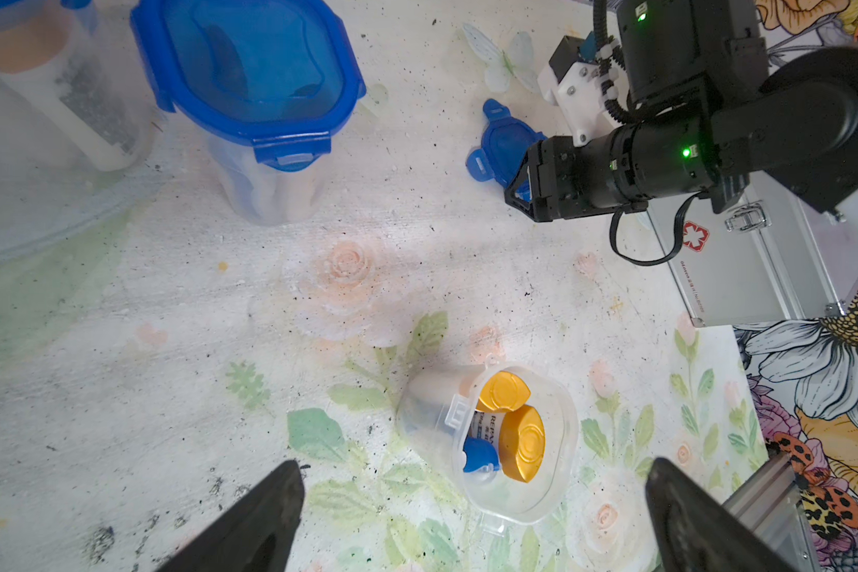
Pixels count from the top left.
Question: fingertips to the blue lid at (508, 137), forward component along the gripper's pointing direction only, in centimetres? Answer in JSON.
Answer: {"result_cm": 36.1}

Question: Determine the lateral and vertical displacement of the end effector required to align it with the blue lid at (508, 137) in the tool frame. Answer in centimetres. Answer in JSON. Positive means right and up.
Answer: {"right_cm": 3.4, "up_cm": 4.9}

